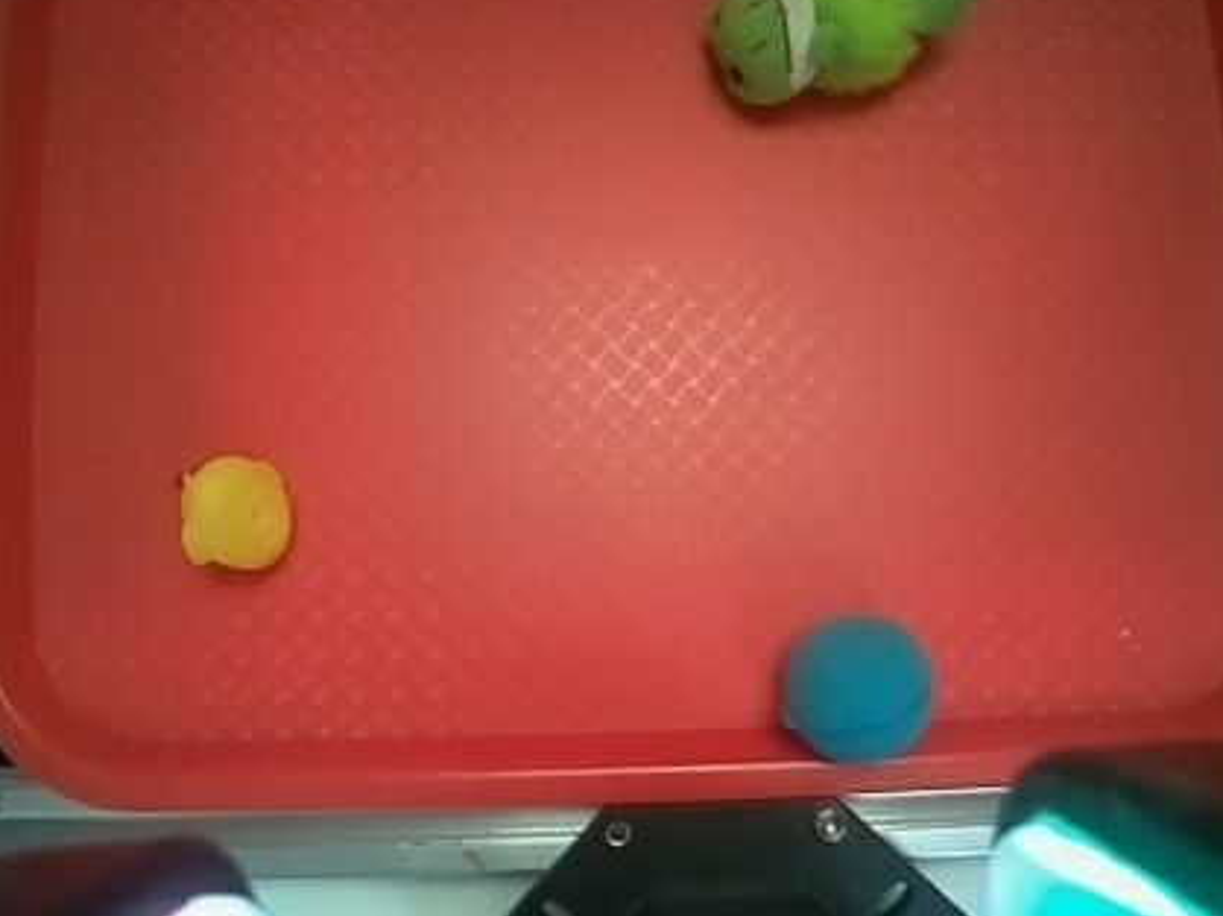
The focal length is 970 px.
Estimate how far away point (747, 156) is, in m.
0.299
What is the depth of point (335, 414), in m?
0.288
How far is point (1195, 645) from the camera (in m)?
0.285
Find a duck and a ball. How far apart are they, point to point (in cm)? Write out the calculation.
Duck: pixel (238, 516), depth: about 26.8 cm
Ball: pixel (861, 686), depth: about 26.0 cm
Difference across the image: about 17.8 cm
Depth difference = 26.8 - 26.0 = 0.8 cm
Straight-line distance = sqrt(difference across the image^2 + depth difference^2) = sqrt(17.8^2 + 0.8^2) = 17.8 cm
